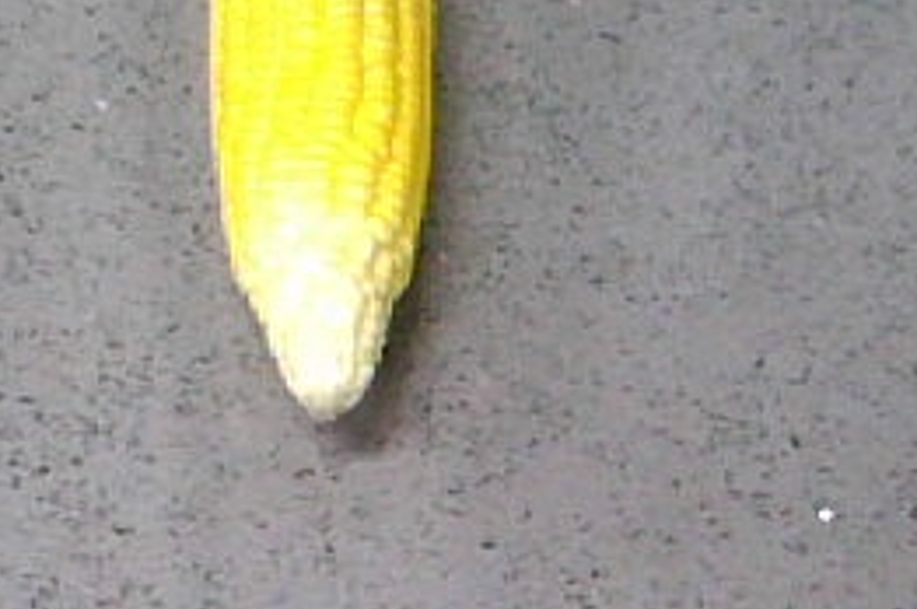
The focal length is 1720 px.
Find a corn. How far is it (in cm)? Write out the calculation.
Pixel: (323, 8)
Endpoints: (211, 87), (428, 87)
Apparent size = 428 - 211 = 217 px
True size: about 4.5 cm
Depth = focal length * true size / apparent size = 1720 * 4.5 / 217 = 35.7 cm
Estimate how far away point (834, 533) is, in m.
0.330
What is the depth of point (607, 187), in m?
0.388
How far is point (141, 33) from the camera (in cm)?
42.0
